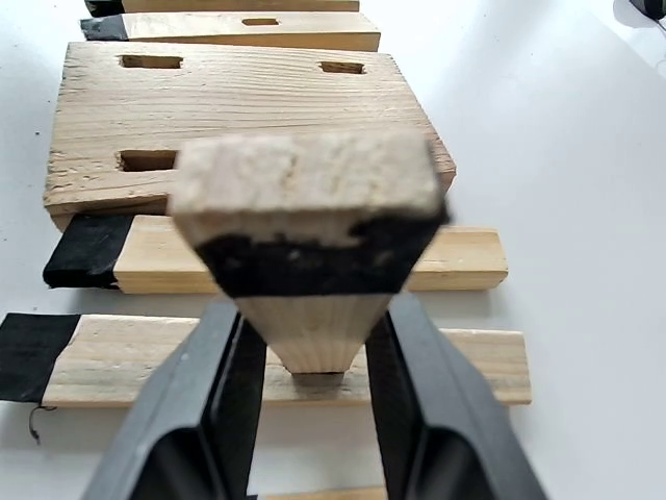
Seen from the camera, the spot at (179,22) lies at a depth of 22.3 centimetres.
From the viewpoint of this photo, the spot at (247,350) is 7.2 centimetres away.
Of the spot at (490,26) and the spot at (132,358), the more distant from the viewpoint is the spot at (490,26).
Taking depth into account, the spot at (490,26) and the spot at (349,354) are 42.3 centimetres apart.
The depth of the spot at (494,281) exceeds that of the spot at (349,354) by 7.8 centimetres.
